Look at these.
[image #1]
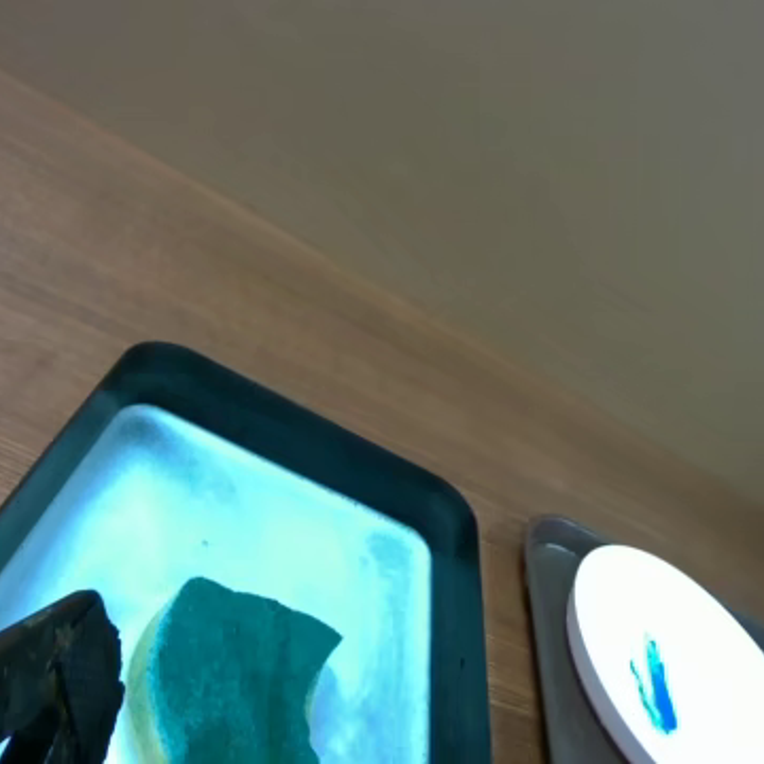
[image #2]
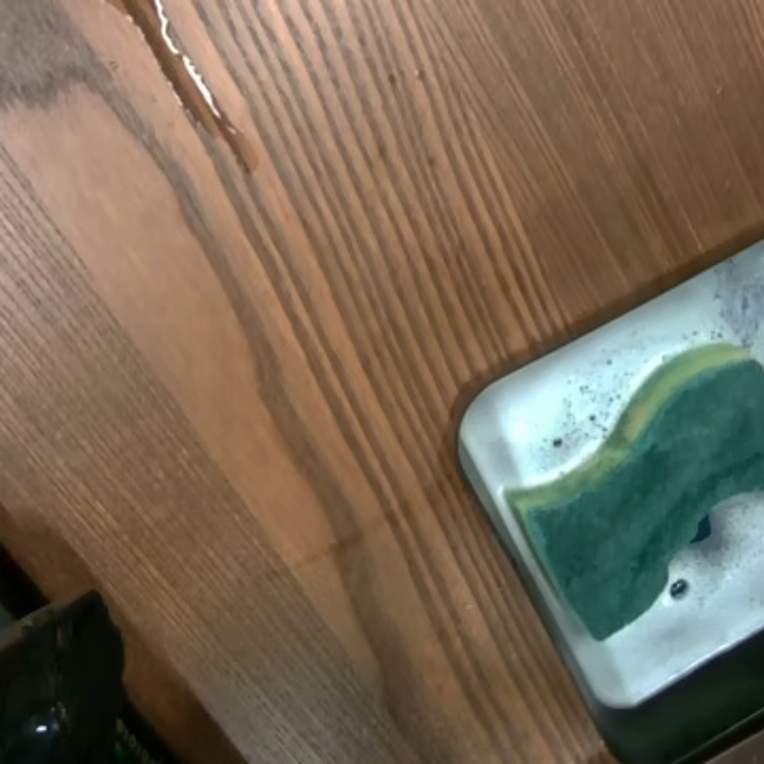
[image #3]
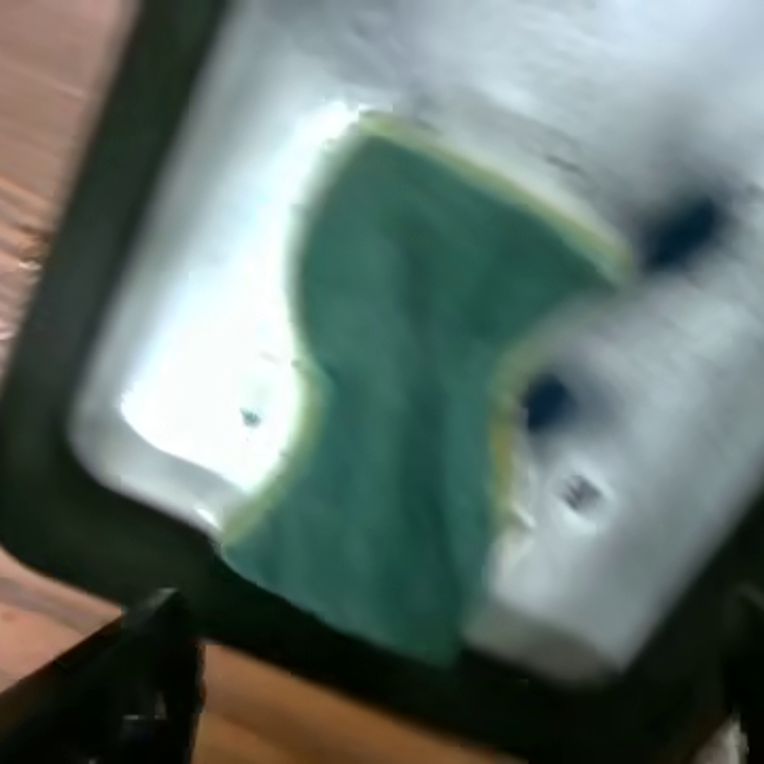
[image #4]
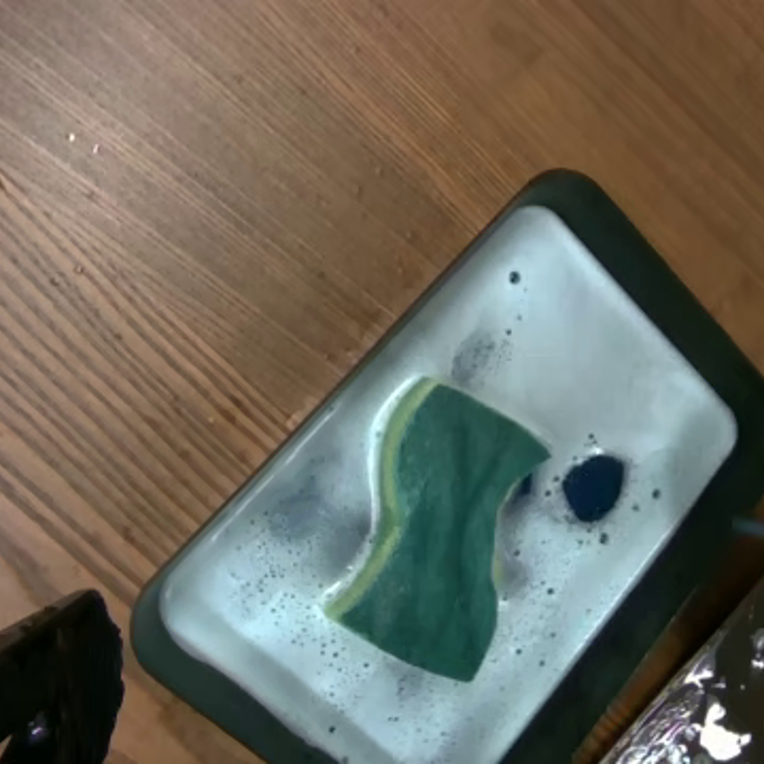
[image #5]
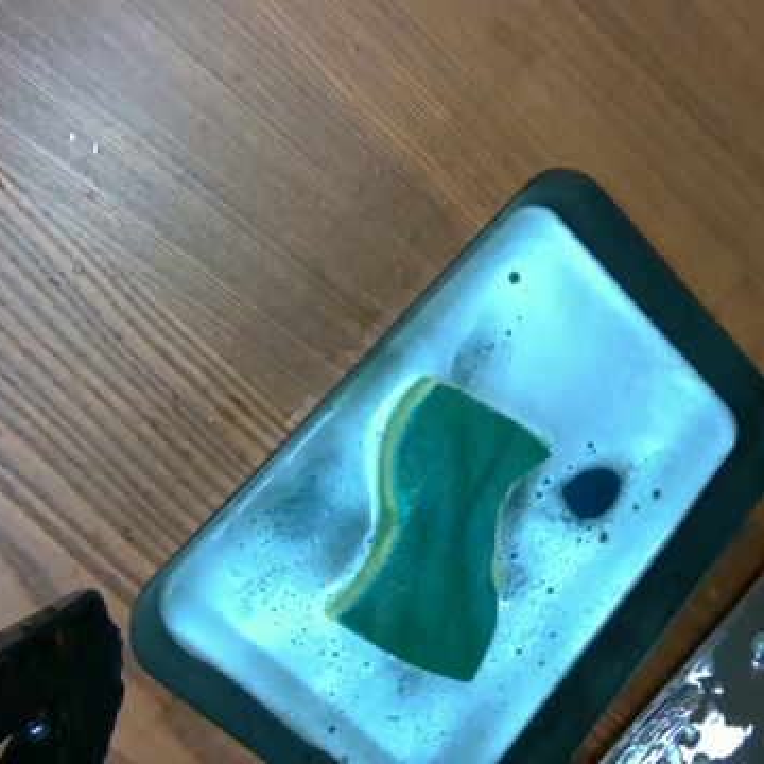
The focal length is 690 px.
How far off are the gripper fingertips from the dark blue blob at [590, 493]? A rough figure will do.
Approximately 25 centimetres.

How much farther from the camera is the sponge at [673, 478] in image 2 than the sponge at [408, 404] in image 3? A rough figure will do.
11 centimetres.

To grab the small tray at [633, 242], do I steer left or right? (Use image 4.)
Right.

